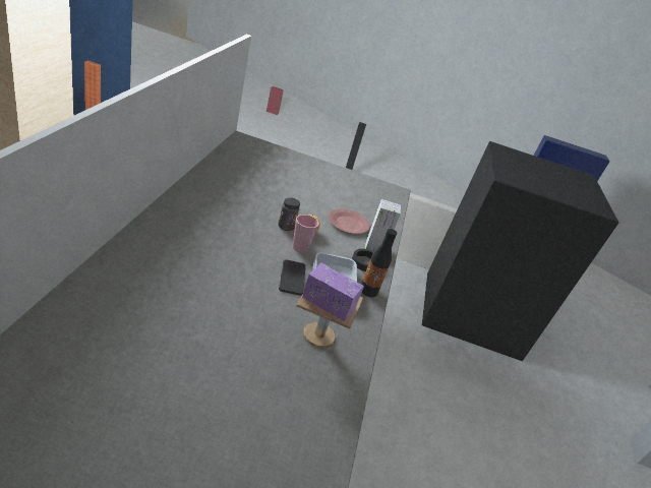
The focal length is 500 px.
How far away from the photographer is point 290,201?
5.573 ft

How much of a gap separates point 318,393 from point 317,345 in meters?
0.15

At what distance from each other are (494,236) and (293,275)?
1326 millimetres

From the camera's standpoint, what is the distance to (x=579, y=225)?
2352 millimetres

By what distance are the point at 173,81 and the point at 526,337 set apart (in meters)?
2.21

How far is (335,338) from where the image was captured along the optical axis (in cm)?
137.3

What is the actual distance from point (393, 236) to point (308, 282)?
330 millimetres

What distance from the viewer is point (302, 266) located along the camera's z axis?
158.9cm

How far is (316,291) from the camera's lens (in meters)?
1.25

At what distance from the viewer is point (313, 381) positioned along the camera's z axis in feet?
4.08

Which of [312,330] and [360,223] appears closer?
[312,330]

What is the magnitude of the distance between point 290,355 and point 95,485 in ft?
1.71

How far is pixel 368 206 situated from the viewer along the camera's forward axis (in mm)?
2024

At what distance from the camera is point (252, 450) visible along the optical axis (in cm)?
105.6

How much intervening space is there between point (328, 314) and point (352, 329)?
0.641ft

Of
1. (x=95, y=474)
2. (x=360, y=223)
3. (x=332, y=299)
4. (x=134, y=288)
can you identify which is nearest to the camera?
(x=95, y=474)

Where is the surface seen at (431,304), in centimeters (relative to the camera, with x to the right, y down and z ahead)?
(58.8, 33.5, 278.9)

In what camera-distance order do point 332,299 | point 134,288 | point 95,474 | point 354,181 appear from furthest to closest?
point 354,181
point 134,288
point 332,299
point 95,474

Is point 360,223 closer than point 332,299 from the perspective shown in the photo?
No

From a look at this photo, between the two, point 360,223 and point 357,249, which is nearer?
point 357,249

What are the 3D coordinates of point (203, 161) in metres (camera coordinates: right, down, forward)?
(-0.480, -0.328, 1.992)

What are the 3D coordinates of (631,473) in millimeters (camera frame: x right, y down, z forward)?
(1448, 1086, 2388)

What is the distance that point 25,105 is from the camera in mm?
2084
